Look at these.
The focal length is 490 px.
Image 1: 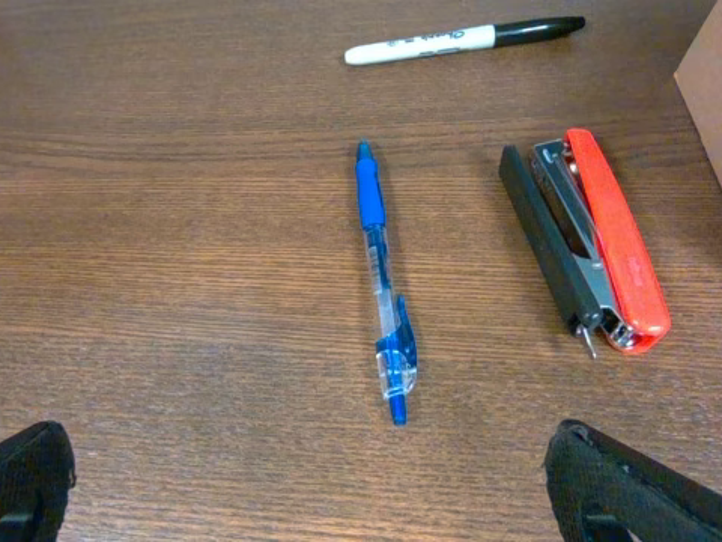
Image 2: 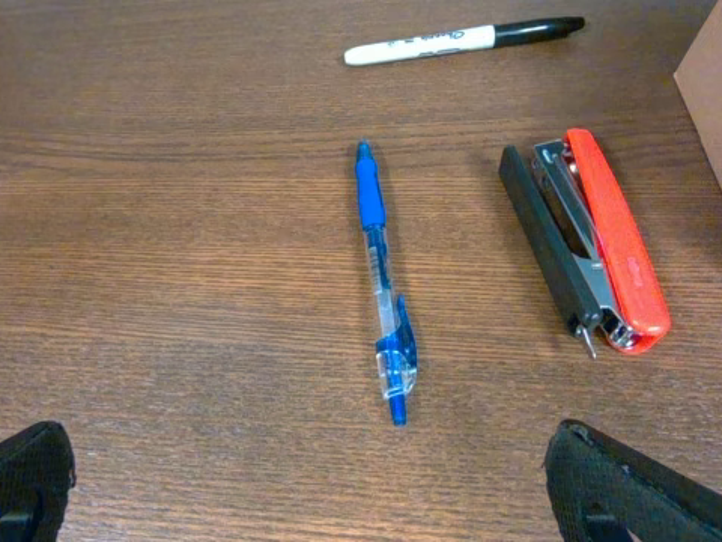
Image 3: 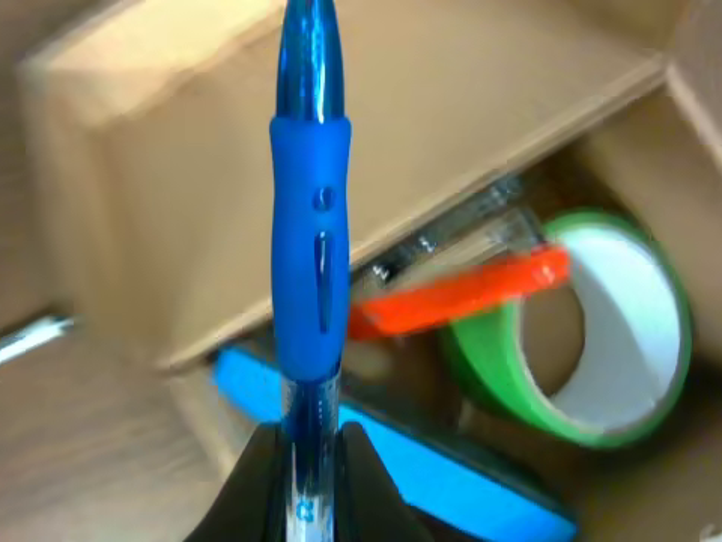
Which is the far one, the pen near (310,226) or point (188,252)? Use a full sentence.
For the pen near (310,226) versus point (188,252), the deeper object is point (188,252).
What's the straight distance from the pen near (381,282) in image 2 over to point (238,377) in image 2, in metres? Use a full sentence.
The distance from the pen near (381,282) in image 2 to point (238,377) in image 2 is 0.073 meters.
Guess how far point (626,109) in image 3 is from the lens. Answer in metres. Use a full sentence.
In camera coordinates, point (626,109) in image 3 has a depth of 0.183 meters.
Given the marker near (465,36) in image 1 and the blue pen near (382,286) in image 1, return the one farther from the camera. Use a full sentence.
Between the blue pen near (382,286) in image 1 and the marker near (465,36) in image 1, the one that lies farther from the camera is the marker.
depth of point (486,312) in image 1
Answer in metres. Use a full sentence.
The z-distance from the camera to point (486,312) in image 1 is 0.212 meters.
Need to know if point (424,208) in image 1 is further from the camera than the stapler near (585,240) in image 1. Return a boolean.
True
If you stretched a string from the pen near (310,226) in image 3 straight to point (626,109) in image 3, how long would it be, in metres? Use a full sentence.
Point (626,109) in image 3 lies at a distance from the pen near (310,226) in image 3 of about 0.152 meters.
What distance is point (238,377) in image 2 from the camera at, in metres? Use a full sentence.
The camera sees point (238,377) in image 2 at a depth of 0.204 meters.
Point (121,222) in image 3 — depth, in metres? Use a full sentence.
Point (121,222) in image 3 sits 0.188 meters from the camera.
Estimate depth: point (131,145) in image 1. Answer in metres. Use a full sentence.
The camera depth at point (131,145) in image 1 is 0.280 meters.
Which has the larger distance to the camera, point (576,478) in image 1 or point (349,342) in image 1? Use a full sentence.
Between point (576,478) in image 1 and point (349,342) in image 1, the object deeper in the scene is point (349,342) in image 1.
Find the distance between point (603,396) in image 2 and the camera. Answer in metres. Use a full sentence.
Point (603,396) in image 2 has a depth from the camera of 0.192 meters.
